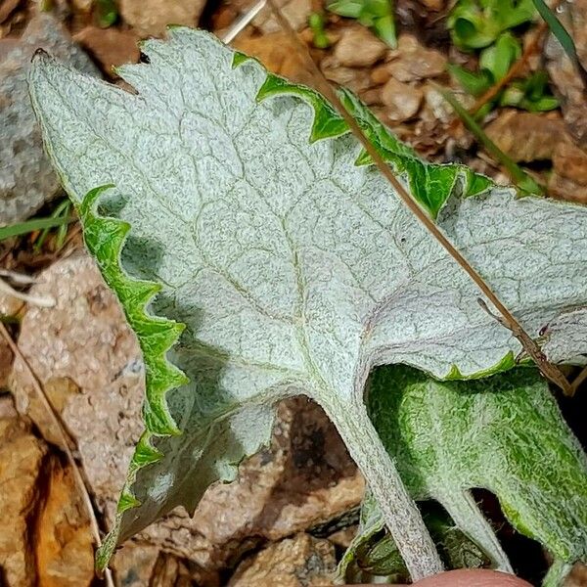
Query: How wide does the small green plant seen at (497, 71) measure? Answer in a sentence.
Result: The physical width of the small green plant seen at (497, 71) comes out to 2.2 cm.
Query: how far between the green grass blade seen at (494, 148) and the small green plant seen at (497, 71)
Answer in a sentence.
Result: distance from the green grass blade seen at (494, 148) to the small green plant seen at (497, 71) is roughly 3.8 cm
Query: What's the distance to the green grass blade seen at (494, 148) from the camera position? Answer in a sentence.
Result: Seen from the camera, the green grass blade seen at (494, 148) lies at a depth of 27.7 cm.
